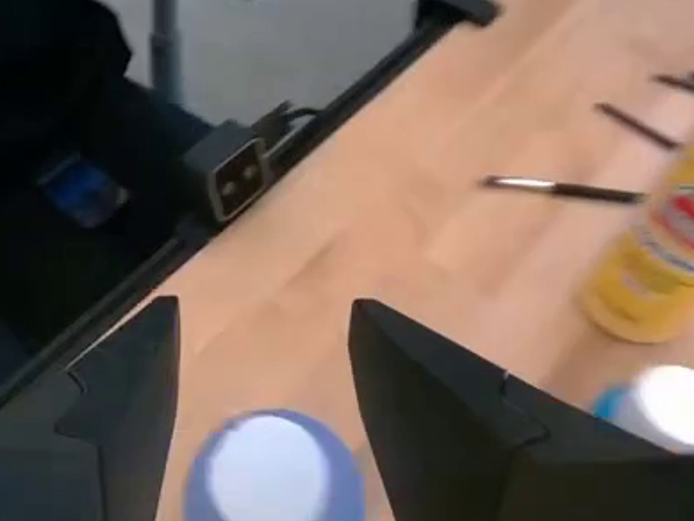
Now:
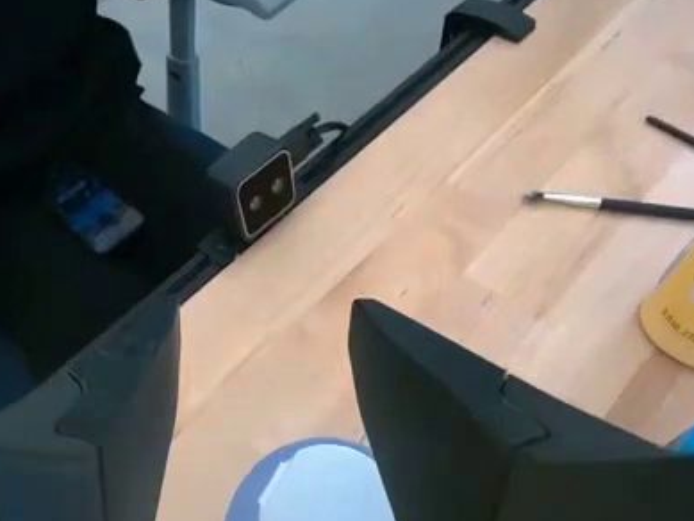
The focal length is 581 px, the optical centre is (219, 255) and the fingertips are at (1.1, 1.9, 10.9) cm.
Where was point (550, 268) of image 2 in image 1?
[503, 248]
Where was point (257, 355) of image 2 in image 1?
[232, 330]
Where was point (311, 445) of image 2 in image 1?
[258, 416]
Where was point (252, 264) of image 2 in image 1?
[226, 245]
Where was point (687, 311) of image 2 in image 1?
[617, 289]
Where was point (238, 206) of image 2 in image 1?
[212, 191]
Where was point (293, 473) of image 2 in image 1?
[242, 442]
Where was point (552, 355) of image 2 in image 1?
[500, 329]
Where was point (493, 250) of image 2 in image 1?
[451, 231]
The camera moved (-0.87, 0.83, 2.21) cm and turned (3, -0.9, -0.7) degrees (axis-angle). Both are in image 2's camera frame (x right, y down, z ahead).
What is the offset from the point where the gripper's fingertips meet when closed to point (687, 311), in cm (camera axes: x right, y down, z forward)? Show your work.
Match in image 1: (617, 289)
Lens distortion: small
Without the rotation = (617, 289) rotated by (-3, 0.9, 0.7) degrees = (632, 325)
Parallax in x = 632 - 687 = -55 px
Pixels from centre = 632 - 219 = 413 px
Depth = (focal length · move right - pixels from centre · move ahead) / parallax = (581 · (-0.87) - 413 · 2.21) / (-55) = (-505.47 - 912.73) / (-55) = -1418.2 / (-55) = 25.8 cm
Right of the camera ≈ 21.1 cm
Down from the camera ≈ 2.5 cm
From the fingertips = (right, down, depth) - fingertips = (21.1, 2.5, 25.8) - (1.1, 1.9, 10.9) = (20.0, 0.6, 14.9) cm
Between the fingers? no
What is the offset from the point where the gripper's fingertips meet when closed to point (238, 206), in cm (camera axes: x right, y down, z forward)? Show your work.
Match in image 1: (212, 191)
Lens distortion: small
Without the rotation = (212, 191) rotated by (-3, 0.9, 0.7) degrees = (222, 222)
Parallax in x = 222 - 238 = -16 px
Pixels from centre = 222 - 219 = 3 px
Depth = (focal length · move right - pixels from centre · move ahead) / parallax = (581 · (-0.87) - 3 · 2.21) / (-16) = (-505.47 - 6.63) / (-16) = -512.1 / (-16) = 32.0 cm
Right of the camera = (x - centre x) · depth / focal length = (238 - 219) · 32.0 / 581 = 1.0 cm
Down from the camera = (y - centre y) · depth / focal length = (206 - 255) · 32.0 / 581 = -2.7 cm
From the fingertips = (right, down, depth) - fingertips = (1.0, -2.7, 32.0) - (1.1, 1.9, 10.9) = (-0.1, -4.6, 21.1) cm
Between the fingers? no
